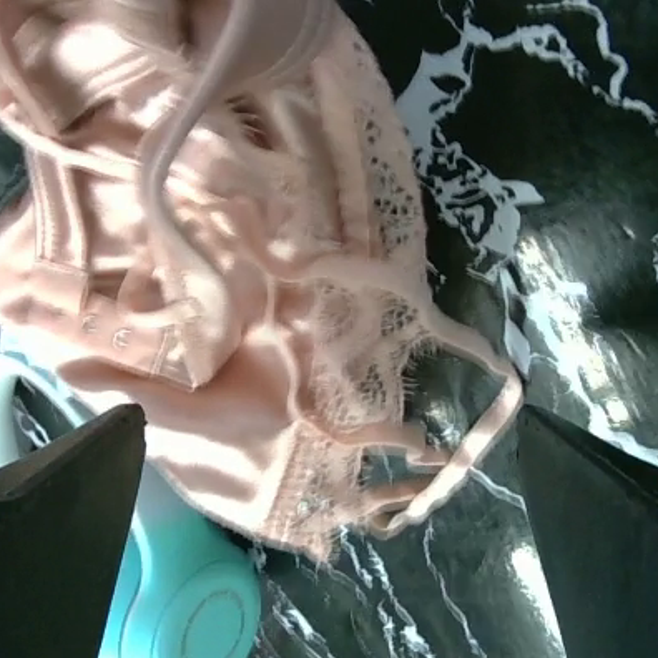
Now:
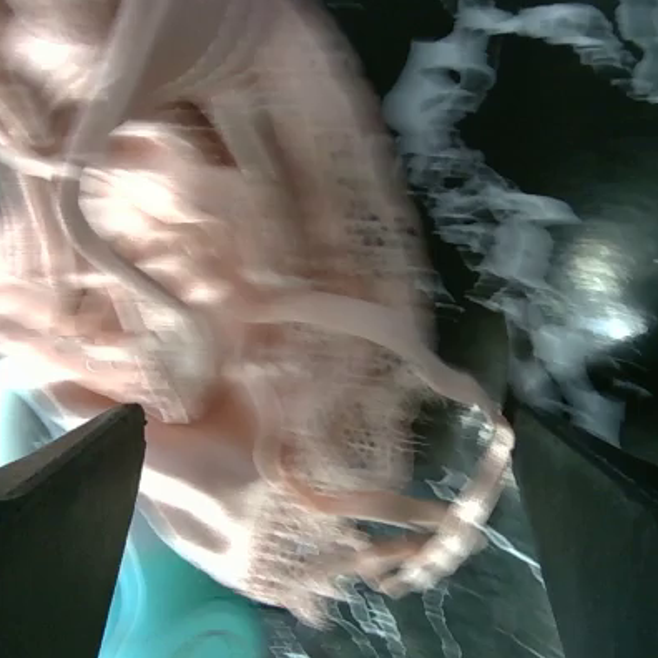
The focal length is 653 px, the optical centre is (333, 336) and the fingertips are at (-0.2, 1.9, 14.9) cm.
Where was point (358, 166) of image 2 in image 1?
[391, 148]
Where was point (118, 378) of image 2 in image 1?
[140, 350]
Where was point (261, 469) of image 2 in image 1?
[293, 415]
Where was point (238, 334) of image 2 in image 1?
[269, 298]
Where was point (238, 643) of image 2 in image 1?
[242, 602]
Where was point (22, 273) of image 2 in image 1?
[52, 258]
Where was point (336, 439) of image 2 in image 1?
[358, 387]
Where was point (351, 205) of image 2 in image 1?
[382, 180]
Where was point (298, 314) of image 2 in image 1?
[331, 275]
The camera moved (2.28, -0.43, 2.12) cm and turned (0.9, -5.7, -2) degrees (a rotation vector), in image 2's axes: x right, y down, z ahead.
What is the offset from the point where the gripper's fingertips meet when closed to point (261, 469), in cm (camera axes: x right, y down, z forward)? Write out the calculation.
In image 1: (293, 415)
Lens distortion: small
With the camera's turn undone = (293, 415) rotated by (-0.9, 5.7, 2) degrees = (355, 425)
Shift in x = 355 - 261 = 94 px
Pixels from centre = 355 - 333 = 22 px
Depth = (focal length * move right - pixels from centre * move ahead) / shift = (653 * 2.28 - 22 * 2.12) / 94 = (1488.84 - 46.64) / 94 = 1442.2 / 94 = 15.3 cm
Right of the camera = (x - centre x) * depth / focal length = (261 - 333) * 15.3 / 653 = -1.7 cm
Down from the camera = (y - centre y) * depth / focal length = (469 - 336) * 15.3 / 653 = 3.1 cm
From the fingertips = (right, down, depth) - fingertips = (-1.7, 3.1, 15.3) - (-0.2, 1.9, 14.9) = (-1.5, 1.2, 0.4) cm
Between the fingers? maybe
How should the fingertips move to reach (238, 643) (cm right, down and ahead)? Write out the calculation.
In image 1: (242, 602)
Lens distortion: small
With the camera's turn undone = (242, 602) rotated by (-0.9, 5.7, 2) degrees = (298, 609)
Shift in x = 298 - 238 = 60 px
Pixels from centre = 298 - 333 = -35 px
Depth = (focal length * move right - pixels from centre * move ahead) / shift = (653 * 2.28 - (-35) * 2.12) / 60 = (1488.84 - (-74.2)) / 60 = 1563.04 / 60 = 26.1 cm
Right of the camera ≈ -3.8 cm
Down from the camera ≈ 12.4 cm
From the fingertips = (right, down, depth) - fingertips = (-3.8, 12.4, 26.1) - (-0.2, 1.9, 14.9) = (-3.6, 10.5, 11.2) cm
Between the fingers? no
